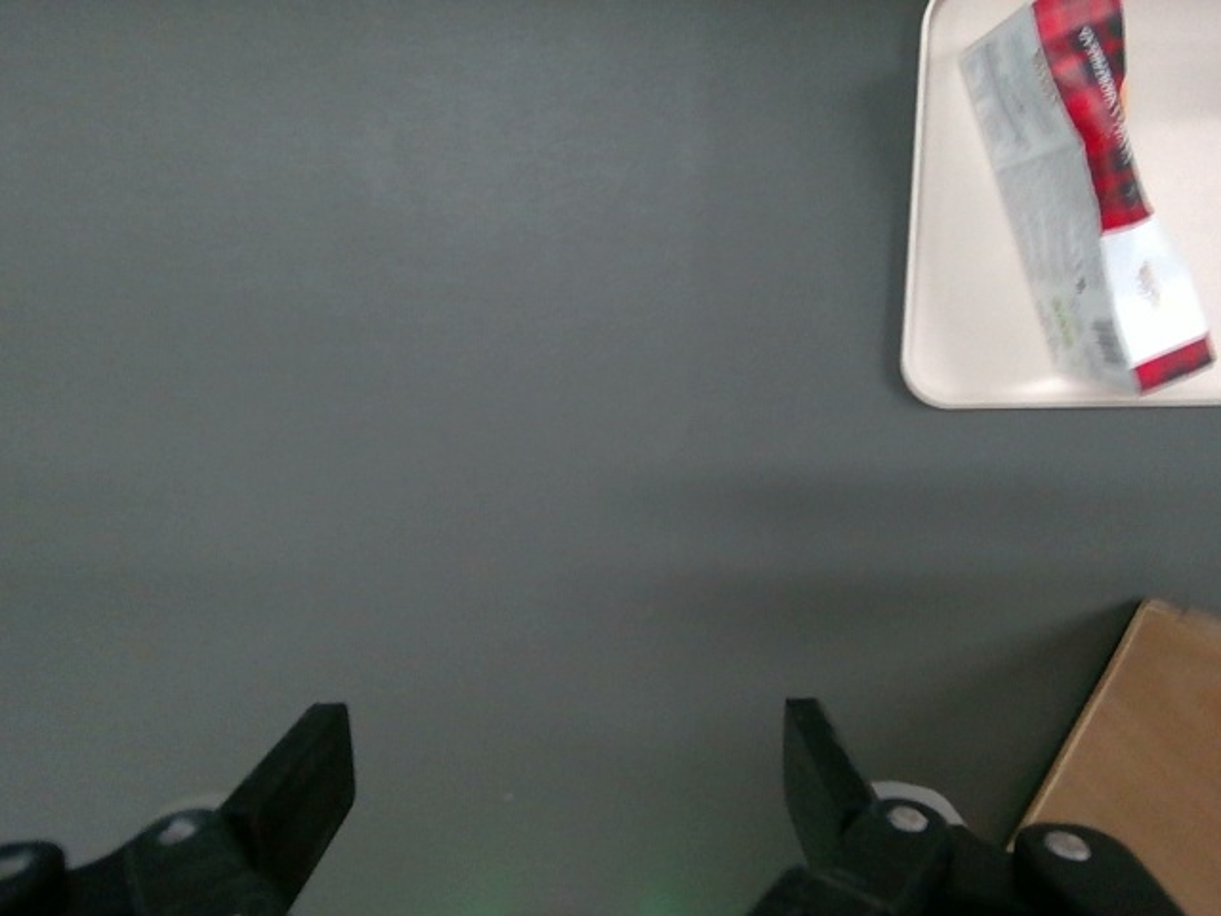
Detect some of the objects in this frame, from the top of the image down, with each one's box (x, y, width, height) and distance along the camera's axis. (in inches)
1. white tray: [902, 0, 319, 408], 19.5 in
2. red plaid food package: [962, 0, 251, 393], 15.3 in
3. brown wooden box: [1023, 601, 198, 315], 19.0 in

